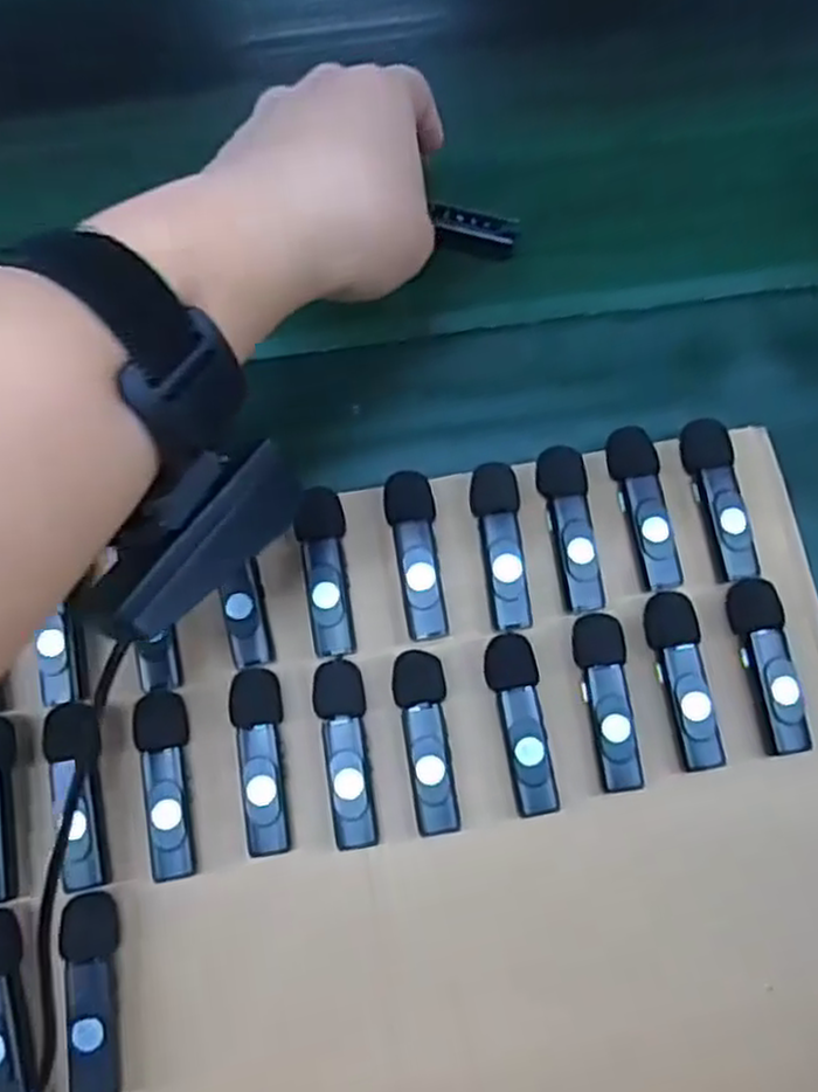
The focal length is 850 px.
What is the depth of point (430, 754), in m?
0.30
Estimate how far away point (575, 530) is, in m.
0.33
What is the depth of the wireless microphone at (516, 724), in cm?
31.3
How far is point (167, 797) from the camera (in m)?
0.30
